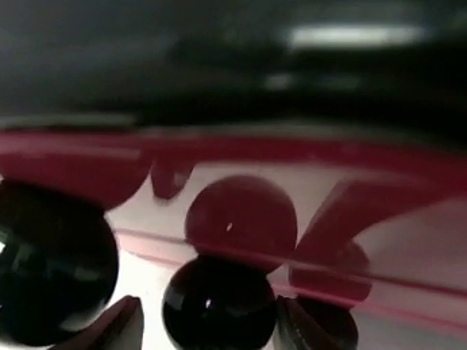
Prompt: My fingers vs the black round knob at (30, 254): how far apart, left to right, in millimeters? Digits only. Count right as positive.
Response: -25

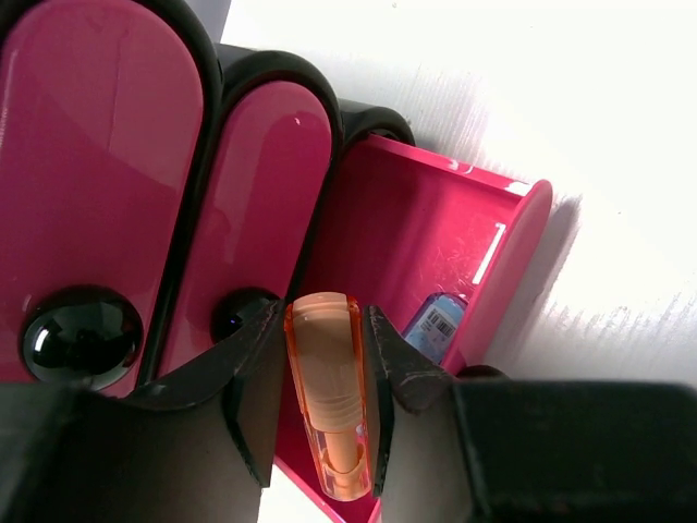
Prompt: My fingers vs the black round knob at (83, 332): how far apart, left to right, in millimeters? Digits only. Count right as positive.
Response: -62

